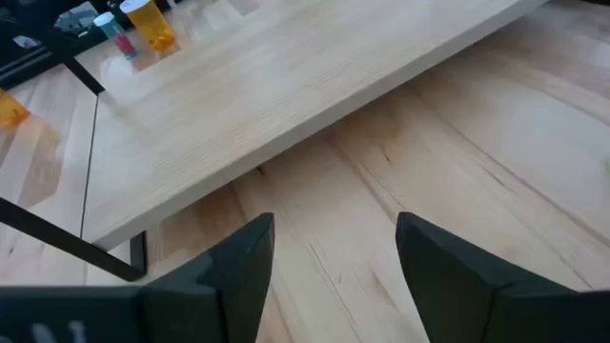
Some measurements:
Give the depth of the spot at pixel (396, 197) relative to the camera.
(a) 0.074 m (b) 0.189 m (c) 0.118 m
b
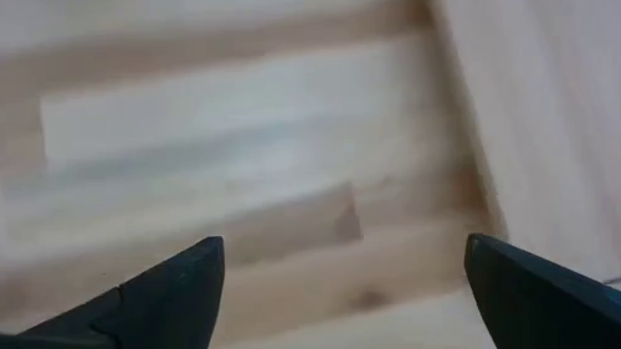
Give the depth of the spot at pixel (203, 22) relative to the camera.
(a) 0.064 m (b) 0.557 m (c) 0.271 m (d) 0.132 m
c
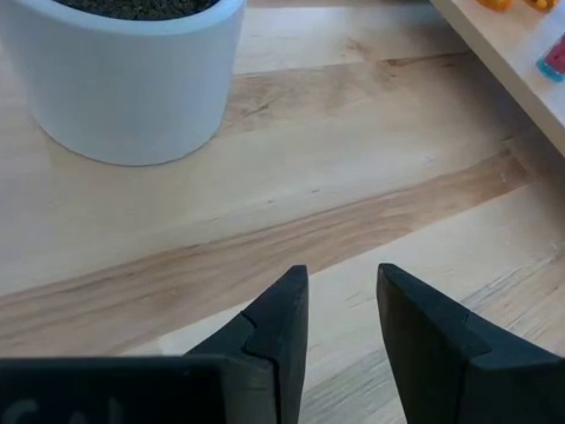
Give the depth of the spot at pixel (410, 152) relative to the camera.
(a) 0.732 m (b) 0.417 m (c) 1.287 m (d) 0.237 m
d
